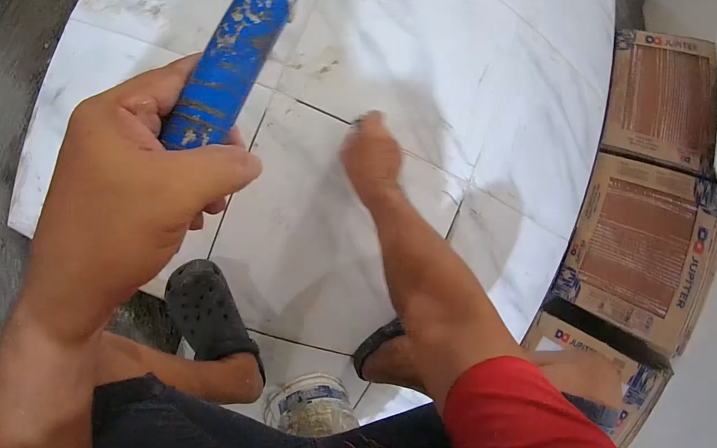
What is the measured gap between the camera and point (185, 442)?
0.237 meters

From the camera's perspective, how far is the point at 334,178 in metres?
0.579

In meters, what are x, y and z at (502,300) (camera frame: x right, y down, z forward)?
(0.340, 0.181, 0.771)

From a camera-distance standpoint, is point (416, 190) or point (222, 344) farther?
point (416, 190)

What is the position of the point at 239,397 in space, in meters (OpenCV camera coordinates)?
(-0.172, 0.273, 0.479)

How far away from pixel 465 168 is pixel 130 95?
618 millimetres

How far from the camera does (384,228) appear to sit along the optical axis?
16.34 inches

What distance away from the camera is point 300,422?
1.799 ft

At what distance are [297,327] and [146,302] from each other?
0.287 metres

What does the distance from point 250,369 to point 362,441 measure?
0.254 m

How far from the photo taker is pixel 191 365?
0.379 m

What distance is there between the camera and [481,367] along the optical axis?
0.820ft

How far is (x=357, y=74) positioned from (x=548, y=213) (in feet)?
1.828

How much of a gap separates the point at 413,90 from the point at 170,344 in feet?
2.177

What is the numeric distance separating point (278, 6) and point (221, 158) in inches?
3.22

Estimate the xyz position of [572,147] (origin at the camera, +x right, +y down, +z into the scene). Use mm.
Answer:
(555, -177, 770)

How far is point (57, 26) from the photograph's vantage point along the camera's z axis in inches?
15.01

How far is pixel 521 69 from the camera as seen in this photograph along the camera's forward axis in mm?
662

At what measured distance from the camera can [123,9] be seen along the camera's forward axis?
39.8 cm
